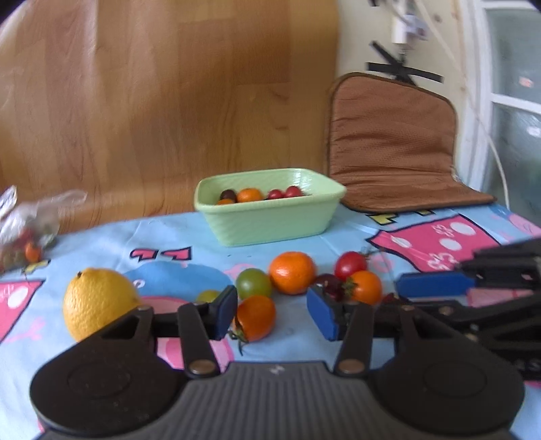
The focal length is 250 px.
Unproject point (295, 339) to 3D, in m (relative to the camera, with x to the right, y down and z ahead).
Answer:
(0.012, 0.072, 0.160)

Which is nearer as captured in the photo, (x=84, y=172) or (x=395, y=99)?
(x=84, y=172)

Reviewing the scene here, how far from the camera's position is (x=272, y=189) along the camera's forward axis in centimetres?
40.0

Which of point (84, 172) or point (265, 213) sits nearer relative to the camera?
point (265, 213)

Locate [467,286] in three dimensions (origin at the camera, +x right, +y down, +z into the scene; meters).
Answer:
(0.123, 0.035, 0.127)

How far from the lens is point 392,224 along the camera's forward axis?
0.31 m

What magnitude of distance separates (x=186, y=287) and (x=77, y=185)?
0.35 meters

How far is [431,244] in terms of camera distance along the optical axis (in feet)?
0.84

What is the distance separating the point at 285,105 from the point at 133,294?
0.36m

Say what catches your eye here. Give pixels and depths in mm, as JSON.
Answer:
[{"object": "orange tomato", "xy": [255, 316], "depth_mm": 154}]

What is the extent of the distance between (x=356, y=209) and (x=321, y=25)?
1.035 feet

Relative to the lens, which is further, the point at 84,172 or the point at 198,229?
the point at 84,172

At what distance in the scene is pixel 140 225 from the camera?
1.097 ft

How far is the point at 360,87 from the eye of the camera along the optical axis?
387 mm

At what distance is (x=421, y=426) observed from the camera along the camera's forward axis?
0.04 m

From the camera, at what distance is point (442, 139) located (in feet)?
1.56

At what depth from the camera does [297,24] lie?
30.2 centimetres

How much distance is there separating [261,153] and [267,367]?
0.40 m
